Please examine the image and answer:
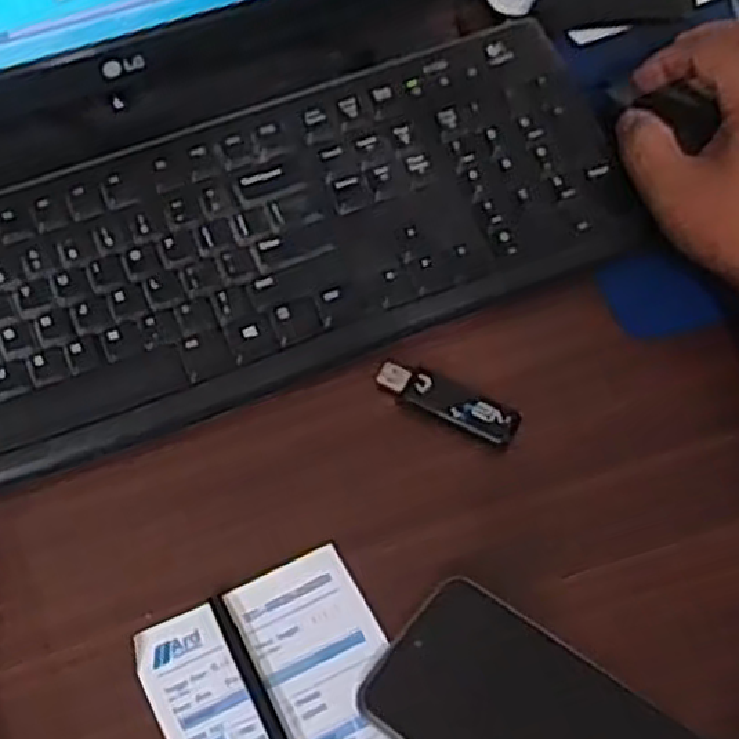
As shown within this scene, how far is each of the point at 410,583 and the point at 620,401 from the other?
0.133 metres

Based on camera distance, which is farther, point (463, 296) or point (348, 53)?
point (348, 53)

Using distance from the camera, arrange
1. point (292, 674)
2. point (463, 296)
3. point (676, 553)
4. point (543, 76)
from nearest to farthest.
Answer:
point (292, 674) → point (676, 553) → point (463, 296) → point (543, 76)

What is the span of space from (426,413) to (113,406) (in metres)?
0.150

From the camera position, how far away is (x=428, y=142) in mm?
553

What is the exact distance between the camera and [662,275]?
0.539m

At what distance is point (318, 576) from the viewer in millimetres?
453

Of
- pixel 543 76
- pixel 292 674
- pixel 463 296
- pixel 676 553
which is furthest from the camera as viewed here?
pixel 543 76

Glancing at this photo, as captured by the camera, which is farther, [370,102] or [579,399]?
[370,102]

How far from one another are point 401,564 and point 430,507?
0.030 m

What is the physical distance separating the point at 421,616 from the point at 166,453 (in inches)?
5.60

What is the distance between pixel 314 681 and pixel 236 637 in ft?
0.129

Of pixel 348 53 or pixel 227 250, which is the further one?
pixel 348 53

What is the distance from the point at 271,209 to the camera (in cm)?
52.8

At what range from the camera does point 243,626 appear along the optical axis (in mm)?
438

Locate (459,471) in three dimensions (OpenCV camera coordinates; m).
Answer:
(0.042, 0.050, 0.490)

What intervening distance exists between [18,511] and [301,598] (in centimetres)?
13.9

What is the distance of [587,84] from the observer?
597mm

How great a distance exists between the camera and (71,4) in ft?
1.522

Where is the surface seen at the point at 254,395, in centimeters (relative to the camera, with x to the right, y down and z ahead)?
(-5.6, 1.3, 49.0)

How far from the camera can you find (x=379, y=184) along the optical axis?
540mm

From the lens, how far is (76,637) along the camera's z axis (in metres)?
0.428

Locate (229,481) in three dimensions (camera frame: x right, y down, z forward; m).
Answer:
(-0.066, 0.053, 0.473)
